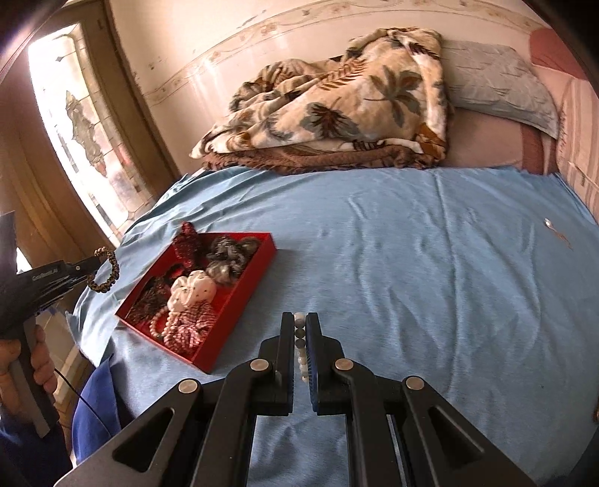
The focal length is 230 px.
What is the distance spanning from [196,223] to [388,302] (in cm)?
48.4

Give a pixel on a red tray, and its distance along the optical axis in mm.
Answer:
[258, 262], 346 mm

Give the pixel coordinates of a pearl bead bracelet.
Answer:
(300, 356)

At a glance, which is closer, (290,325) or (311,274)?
(290,325)

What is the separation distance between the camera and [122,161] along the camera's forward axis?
88.6 centimetres

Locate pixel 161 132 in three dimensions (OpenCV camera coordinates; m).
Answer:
(-0.803, -0.756, 1.058)

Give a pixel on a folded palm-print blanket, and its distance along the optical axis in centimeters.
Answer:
(337, 101), 44.8 centimeters

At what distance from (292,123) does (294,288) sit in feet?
1.428

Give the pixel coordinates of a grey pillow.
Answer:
(498, 86)

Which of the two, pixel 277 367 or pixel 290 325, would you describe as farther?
pixel 290 325

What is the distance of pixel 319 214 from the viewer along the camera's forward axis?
1.428 feet

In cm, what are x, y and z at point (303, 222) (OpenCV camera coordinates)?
(1.4, -6.9, 43.2)

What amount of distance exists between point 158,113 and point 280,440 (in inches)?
60.96

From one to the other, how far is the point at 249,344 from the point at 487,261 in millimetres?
348

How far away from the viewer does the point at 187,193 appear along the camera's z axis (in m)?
0.724

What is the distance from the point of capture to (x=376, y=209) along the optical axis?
1.299 feet

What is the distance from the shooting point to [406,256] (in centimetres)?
30.4

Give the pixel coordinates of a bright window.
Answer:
(82,127)

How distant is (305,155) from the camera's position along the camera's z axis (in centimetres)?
58.9

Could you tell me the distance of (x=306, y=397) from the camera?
202mm

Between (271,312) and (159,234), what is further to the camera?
(159,234)

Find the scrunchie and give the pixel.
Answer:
(107,274)

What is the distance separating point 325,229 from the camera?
1.306ft
